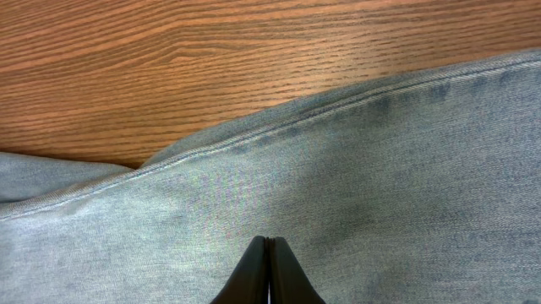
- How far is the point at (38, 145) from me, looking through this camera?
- Approx. 0.228 m
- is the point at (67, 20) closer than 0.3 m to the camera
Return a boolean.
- True
